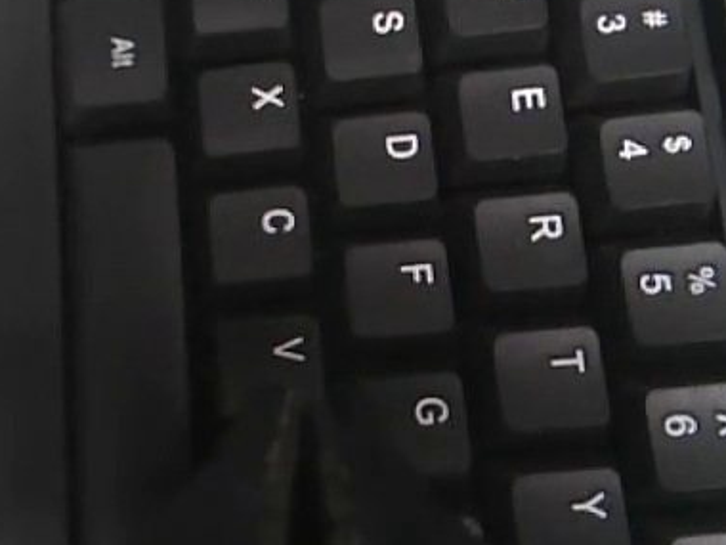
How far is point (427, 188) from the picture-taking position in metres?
0.14

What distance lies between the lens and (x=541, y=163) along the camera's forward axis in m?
0.14

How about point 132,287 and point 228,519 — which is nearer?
point 228,519

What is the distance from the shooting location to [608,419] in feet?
0.43

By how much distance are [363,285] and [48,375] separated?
0.156ft

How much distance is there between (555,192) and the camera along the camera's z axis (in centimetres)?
13.6

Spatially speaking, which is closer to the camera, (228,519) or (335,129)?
(228,519)

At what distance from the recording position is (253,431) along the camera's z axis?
0.10 meters

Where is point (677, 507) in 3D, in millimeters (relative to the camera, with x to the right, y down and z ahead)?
(41, 31, 130)

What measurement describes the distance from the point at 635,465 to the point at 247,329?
0.06m

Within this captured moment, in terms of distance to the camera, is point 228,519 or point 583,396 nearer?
point 228,519

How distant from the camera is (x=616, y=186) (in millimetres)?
136

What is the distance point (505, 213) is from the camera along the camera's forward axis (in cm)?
13.5

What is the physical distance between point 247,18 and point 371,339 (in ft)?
0.17

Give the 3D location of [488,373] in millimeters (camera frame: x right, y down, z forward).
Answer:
(17, 14, 132)

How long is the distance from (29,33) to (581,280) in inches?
3.59

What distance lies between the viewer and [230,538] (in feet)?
0.26

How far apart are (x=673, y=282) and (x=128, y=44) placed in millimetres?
86

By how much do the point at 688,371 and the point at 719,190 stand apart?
0.086 ft

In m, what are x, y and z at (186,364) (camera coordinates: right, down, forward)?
(-0.025, 0.013, 0.133)

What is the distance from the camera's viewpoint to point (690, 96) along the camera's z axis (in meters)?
0.14
